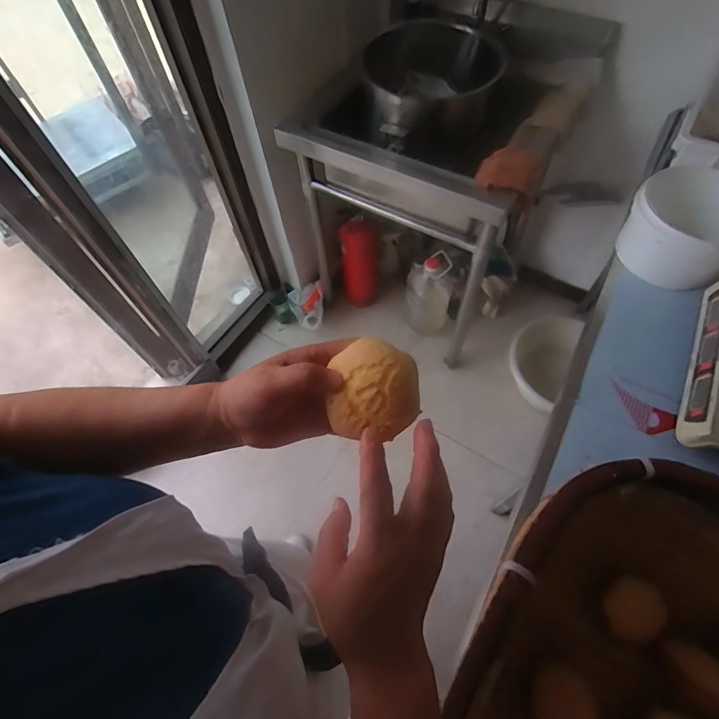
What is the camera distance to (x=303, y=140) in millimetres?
1013

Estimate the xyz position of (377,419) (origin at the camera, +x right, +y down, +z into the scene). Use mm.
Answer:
(12, 42, 288)

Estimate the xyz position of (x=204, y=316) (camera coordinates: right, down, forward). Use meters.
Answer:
(-0.692, -0.192, 1.841)

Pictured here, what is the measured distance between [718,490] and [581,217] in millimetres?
1077

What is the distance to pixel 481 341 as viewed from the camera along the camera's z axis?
1.543 m

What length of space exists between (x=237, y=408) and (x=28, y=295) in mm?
2380

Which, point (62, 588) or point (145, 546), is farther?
point (145, 546)

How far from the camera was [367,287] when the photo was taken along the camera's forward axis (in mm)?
1821

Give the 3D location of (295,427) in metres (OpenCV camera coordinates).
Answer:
(-0.050, 0.054, 0.323)

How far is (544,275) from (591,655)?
1240 mm

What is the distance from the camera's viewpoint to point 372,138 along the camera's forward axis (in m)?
1.033

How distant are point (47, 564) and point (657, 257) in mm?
847

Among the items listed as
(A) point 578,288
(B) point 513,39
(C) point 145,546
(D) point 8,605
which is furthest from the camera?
(A) point 578,288

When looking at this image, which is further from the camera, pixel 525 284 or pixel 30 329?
pixel 30 329

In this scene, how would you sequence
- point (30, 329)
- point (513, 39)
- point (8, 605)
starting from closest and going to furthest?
point (8, 605) < point (513, 39) < point (30, 329)

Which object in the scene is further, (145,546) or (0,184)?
(0,184)

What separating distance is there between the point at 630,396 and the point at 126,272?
1166 mm

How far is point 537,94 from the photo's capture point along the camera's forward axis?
1.103 meters

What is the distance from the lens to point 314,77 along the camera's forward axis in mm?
1362

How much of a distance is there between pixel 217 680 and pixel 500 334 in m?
1.452

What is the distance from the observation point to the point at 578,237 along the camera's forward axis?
131.1 cm

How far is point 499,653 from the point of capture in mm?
340

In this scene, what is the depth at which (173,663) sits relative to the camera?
22.4cm
